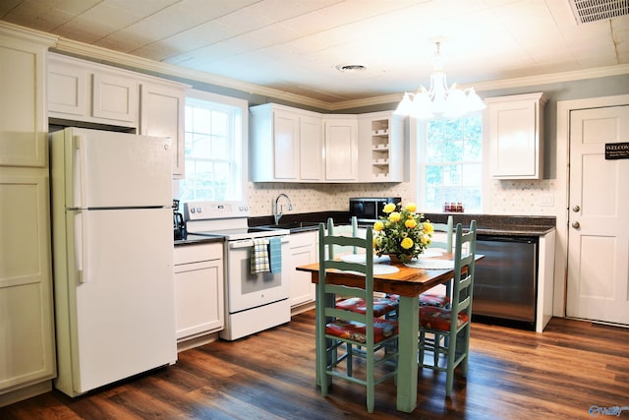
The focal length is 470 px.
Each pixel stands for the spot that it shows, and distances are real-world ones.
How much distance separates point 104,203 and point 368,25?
200 cm

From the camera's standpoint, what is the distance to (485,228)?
4441 millimetres

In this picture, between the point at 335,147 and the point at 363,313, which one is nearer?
the point at 363,313

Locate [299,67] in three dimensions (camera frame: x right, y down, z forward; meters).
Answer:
(-0.13, -1.24, 4.07)

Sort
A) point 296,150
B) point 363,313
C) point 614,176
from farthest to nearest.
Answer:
point 296,150, point 614,176, point 363,313

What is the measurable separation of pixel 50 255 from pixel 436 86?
2.71 meters

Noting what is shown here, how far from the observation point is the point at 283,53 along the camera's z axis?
12.0 feet

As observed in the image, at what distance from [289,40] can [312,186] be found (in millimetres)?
2428

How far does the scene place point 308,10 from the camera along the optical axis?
110 inches

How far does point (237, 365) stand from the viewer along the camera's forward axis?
10.8 feet

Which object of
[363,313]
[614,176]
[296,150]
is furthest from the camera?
[296,150]

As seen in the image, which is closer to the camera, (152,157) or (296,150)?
(152,157)

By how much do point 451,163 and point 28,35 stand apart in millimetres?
3951

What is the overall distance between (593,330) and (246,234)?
308 centimetres

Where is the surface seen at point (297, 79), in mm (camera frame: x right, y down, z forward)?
(-165, -1254, 4488)

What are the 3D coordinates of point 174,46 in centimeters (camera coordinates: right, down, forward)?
(-104, -121, 347)

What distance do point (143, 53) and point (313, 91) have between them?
1937 mm

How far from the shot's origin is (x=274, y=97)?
502cm

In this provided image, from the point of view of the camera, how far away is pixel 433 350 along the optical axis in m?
2.93

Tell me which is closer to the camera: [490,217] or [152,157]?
[152,157]

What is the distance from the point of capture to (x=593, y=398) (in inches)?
106

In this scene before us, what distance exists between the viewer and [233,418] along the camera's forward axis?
2.52 meters

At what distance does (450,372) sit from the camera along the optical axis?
2.72 m
